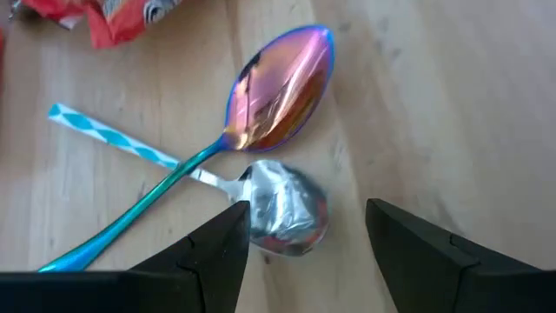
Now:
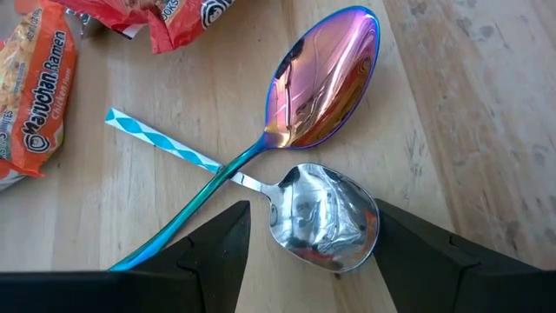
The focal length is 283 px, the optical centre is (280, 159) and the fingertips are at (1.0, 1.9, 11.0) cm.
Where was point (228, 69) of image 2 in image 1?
[172, 68]
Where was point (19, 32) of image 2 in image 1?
out of view
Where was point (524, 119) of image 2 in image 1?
[419, 126]
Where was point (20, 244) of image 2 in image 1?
out of view
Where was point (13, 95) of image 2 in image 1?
out of view
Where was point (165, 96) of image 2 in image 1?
[106, 89]
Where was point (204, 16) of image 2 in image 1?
[147, 16]
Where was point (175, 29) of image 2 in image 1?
[116, 26]
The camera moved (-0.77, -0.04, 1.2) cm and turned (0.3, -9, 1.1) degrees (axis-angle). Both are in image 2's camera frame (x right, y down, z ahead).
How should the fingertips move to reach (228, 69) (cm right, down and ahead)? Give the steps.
In image 1: (172, 68)
Lens distortion: small
Corrected for the turn = (172, 68) rotated by (-0.3, 9, -1.1) degrees = (219, 75)
Disparity in x = 219 − 228 = -9 px, too small to triangulate
Depth ≈ 15.0 cm
Right of the camera = (x − centre x) × depth ÷ focal length = (228 − 280) × 15.0 ÷ 283 = -2.8 cm
Down from the camera = (y − centre y) × depth ÷ focal length = (69 − 159) × 15.0 ÷ 283 = -4.8 cm
Offset = (right, down, depth) − fingertips = (-2.8, -4.8, 15.0) − (1.0, 1.9, 11.0) = (-3.8, -6.7, 4.0) cm
Between the fingers? no
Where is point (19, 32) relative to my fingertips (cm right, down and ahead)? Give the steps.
In image 1: out of view, so can't triangulate
Depth ≈ 19.9 cm
Right of the camera ≈ -18.6 cm
Down from the camera ≈ -9.0 cm
Offset = (right, down, depth) − fingertips = (-18.6, -9.0, 19.9) − (1.0, 1.9, 11.0) = (-19.6, -10.9, 8.9) cm
Between the fingers? no
